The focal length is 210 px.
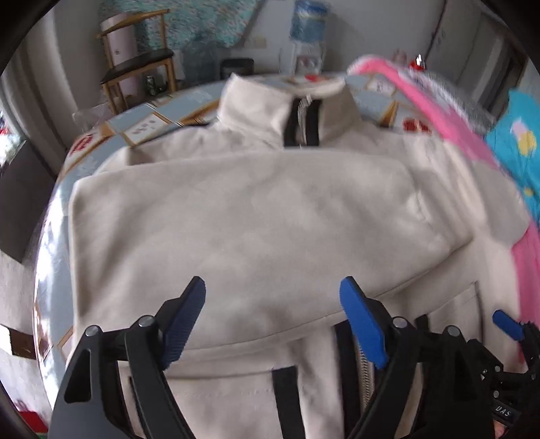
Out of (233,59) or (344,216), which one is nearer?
(344,216)

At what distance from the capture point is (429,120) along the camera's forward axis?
286 millimetres

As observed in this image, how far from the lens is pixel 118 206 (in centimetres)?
15.1

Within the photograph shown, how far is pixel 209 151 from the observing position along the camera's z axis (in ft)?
0.643

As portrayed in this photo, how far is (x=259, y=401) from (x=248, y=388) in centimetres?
1.2

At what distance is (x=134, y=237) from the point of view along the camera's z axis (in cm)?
14.7

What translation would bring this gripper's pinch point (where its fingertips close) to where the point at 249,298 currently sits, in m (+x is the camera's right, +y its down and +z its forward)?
(-0.013, 0.013, 0.003)

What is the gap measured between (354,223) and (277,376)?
5.18 inches

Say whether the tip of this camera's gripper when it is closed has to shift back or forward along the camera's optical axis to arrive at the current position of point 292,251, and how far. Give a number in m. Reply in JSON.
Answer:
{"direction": "forward", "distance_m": 0.023}

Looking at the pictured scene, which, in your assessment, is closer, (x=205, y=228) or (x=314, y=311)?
(x=314, y=311)

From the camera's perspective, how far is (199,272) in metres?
0.139

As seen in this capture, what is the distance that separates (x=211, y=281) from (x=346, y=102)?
0.789 feet

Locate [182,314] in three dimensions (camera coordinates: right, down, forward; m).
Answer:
(-0.039, 0.039, 0.080)

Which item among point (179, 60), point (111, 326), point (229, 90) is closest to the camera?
point (111, 326)

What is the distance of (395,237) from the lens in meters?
0.160

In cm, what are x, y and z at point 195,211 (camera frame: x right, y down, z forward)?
(-6.2, -1.3, 16.4)

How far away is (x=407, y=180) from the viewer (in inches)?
7.11

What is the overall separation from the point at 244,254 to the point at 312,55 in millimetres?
1627

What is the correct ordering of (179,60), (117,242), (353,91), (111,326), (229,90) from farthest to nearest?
1. (179,60)
2. (353,91)
3. (229,90)
4. (117,242)
5. (111,326)

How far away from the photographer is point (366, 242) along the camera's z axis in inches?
6.08

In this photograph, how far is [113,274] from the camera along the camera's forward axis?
0.422ft

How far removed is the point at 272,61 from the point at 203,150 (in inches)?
65.03

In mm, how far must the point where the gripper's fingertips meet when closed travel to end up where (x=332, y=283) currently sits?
46

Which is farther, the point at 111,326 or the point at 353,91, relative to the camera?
the point at 353,91

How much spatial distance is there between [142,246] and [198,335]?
8.5cm

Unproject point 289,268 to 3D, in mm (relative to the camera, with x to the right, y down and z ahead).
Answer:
(14, 30, 147)

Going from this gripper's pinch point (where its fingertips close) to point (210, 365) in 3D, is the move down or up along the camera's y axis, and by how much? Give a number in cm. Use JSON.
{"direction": "down", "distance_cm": 5.5}
